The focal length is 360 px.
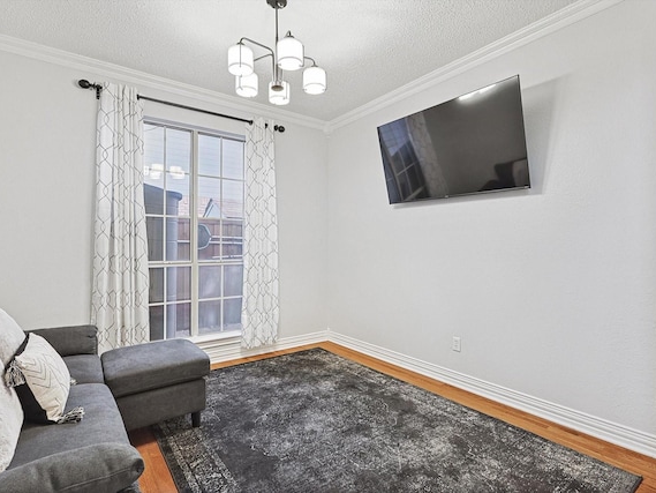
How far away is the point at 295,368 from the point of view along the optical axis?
3.54m

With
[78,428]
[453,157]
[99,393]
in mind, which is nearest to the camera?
[78,428]

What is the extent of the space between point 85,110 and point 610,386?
438cm

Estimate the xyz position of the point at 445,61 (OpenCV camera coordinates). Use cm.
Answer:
(100, -157, 311)

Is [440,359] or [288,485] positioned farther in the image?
[440,359]

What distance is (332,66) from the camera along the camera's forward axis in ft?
10.3

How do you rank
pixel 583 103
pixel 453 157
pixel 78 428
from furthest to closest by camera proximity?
pixel 453 157 → pixel 583 103 → pixel 78 428

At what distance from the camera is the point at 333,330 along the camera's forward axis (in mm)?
4592

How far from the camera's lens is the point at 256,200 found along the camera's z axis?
13.0ft

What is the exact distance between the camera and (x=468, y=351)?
10.1 feet

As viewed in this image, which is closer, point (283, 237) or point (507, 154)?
point (507, 154)

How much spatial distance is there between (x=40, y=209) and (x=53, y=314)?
851mm

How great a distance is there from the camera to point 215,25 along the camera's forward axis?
2.54 m

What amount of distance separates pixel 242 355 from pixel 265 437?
68.5 inches

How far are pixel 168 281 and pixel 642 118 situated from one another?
3.86 metres

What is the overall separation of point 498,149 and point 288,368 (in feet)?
8.69

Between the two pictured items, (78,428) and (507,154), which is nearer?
(78,428)

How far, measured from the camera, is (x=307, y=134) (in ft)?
14.6

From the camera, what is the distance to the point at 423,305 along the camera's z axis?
3.48m

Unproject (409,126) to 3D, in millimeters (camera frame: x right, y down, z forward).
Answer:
(730, -1074, 3274)

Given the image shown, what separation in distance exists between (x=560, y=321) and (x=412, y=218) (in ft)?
5.03

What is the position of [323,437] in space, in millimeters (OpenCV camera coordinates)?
(-31, 1200, 2295)

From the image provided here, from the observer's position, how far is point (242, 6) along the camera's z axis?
2.33m
